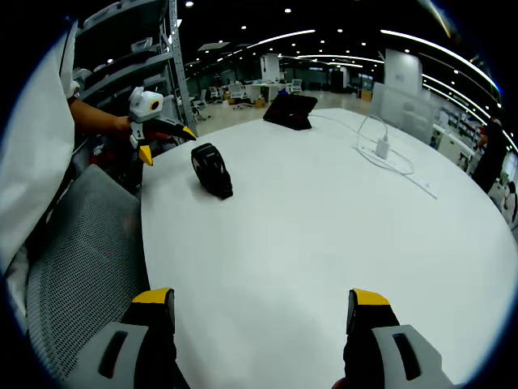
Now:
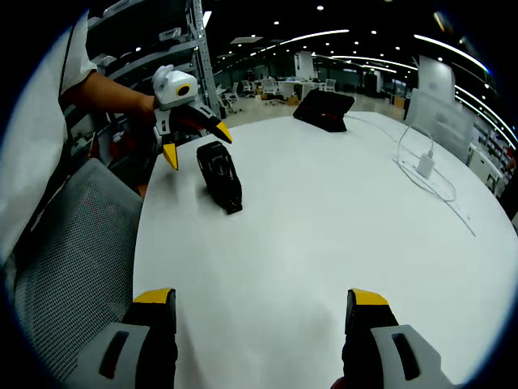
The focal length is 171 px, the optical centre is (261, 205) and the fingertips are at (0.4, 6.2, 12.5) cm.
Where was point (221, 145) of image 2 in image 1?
[212, 146]
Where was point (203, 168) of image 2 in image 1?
[199, 164]
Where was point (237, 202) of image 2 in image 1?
[228, 189]
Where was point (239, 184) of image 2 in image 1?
[228, 175]
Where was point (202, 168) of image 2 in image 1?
[197, 164]
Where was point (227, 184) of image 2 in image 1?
[218, 176]
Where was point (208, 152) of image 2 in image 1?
[203, 151]
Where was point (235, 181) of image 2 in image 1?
[225, 173]
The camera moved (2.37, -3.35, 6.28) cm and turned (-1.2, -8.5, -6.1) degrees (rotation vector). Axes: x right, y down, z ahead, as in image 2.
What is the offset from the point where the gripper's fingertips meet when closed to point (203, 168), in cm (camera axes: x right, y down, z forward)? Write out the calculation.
Same point in image 1: (199, 164)
Lens distortion: too large to triangulate
Depth ~ 24.1 cm
Right of the camera ~ -8.6 cm
Down from the camera ~ -5.6 cm
Offset = (right, down, depth) - fingertips = (-8.6, -5.6, 24.1) - (0.4, 6.2, 12.5) = (-9.0, -11.8, 11.6) cm
Between the fingers? no
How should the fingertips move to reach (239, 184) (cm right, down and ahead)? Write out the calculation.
Same point in image 1: (228, 175)
Lens distortion: small
With the camera's turn undone = (228, 175) rotated by (1.2, 8.5, 6.1) degrees = (257, 170)
Parallax in x = 257 - 239 = 18 px
Pixels from centre = 257 - 261 = -4 px
Depth = (focal length * move right - pixels from centre * move ahead) / parallax = (171 * 2.37 - (-4) * 6.28) / 18 = (405.27 - (-25.12)) / 18 = 430.39 / 18 = 23.9 cm
Right of the camera = (x - centre x) * depth / focal length = (239 - 261) * 23.9 / 171 = -3.1 cm
Down from the camera = (y - centre y) * depth / focal length = (184 - 205) * 23.9 / 171 = -2.9 cm
Offset = (right, down, depth) - fingertips = (-3.1, -2.9, 23.9) - (0.4, 6.2, 12.5) = (-3.5, -9.1, 11.4) cm
Between the fingers? no
